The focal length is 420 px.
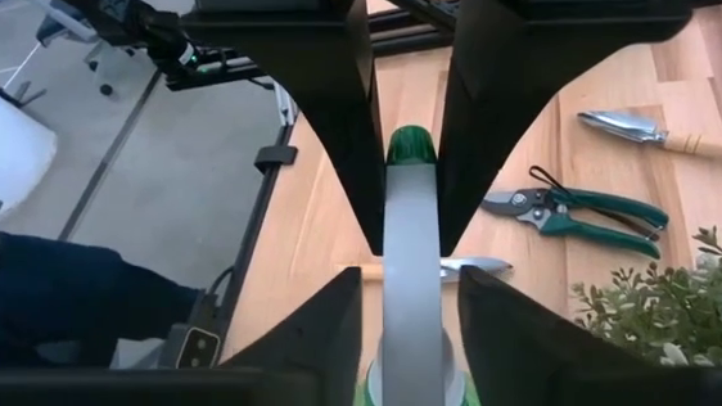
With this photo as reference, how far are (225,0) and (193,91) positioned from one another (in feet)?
8.318

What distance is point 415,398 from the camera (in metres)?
0.087

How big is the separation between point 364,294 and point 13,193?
279.6 centimetres

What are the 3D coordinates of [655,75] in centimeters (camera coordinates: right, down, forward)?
(30.3, -13.1, 41.7)

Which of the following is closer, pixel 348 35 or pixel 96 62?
pixel 348 35

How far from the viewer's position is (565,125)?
0.427 m

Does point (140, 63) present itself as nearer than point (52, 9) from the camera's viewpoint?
No

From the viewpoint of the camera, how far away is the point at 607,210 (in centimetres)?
35.9

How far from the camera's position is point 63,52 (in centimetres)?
332.0

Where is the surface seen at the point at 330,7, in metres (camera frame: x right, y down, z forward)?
(-0.005, -0.034, 0.072)

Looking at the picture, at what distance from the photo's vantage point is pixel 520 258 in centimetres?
37.4

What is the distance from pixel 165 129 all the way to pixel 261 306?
211.5cm

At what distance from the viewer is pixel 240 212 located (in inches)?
68.12

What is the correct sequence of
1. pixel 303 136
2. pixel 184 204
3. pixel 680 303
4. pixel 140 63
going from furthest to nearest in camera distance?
1. pixel 140 63
2. pixel 184 204
3. pixel 303 136
4. pixel 680 303

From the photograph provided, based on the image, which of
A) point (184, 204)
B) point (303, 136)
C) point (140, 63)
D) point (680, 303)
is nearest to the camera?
point (680, 303)

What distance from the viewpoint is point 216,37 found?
7.2 cm

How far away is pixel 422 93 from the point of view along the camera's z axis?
1.717 feet

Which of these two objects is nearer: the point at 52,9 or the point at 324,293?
the point at 324,293

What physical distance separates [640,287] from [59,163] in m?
3.014

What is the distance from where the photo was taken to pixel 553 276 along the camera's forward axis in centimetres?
35.5

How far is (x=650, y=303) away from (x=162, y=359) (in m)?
0.398

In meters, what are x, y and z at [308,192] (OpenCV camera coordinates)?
(-0.063, -0.013, 0.509)

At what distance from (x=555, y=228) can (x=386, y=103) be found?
0.269 m
